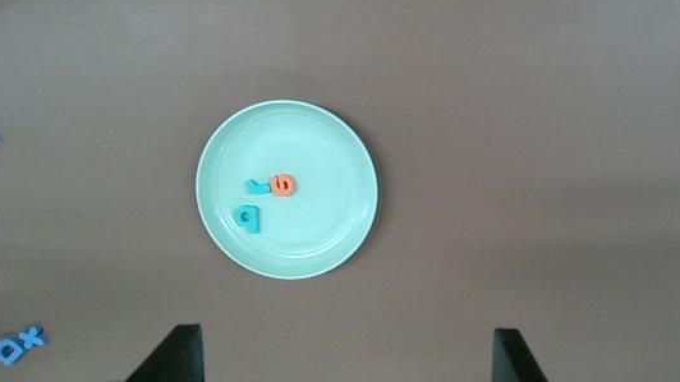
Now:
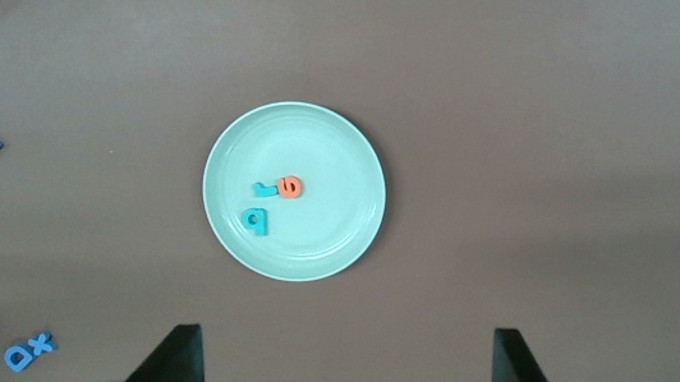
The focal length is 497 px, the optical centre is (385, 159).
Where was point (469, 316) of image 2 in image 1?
[459, 316]
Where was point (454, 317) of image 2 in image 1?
[444, 317]
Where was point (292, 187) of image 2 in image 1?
[284, 185]
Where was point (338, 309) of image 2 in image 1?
[329, 308]
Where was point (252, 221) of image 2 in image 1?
[244, 218]
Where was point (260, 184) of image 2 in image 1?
[253, 182]
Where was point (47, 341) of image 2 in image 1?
[38, 335]
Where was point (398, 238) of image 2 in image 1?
[389, 237]
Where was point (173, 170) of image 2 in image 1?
[167, 166]
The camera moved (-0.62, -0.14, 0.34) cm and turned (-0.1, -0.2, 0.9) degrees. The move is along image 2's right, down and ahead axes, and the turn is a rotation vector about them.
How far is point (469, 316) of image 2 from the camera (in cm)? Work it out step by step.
Same point in image 1: (459, 316)
Lens distortion: small
Without the rotation = (459, 316) rotated by (0.1, 0.2, -0.9) degrees = (463, 314)
Shift in x = 463 - 469 = -6 px, too small to triangulate
Depth by eye: about 57.2 cm
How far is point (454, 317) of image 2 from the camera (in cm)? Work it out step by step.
Same point in image 1: (444, 317)
Lens distortion: small
Without the rotation = (444, 317) rotated by (0.1, 0.2, -0.9) degrees = (448, 315)
Shift in x = 448 - 454 = -6 px, too small to triangulate
Depth by eye: about 57.3 cm
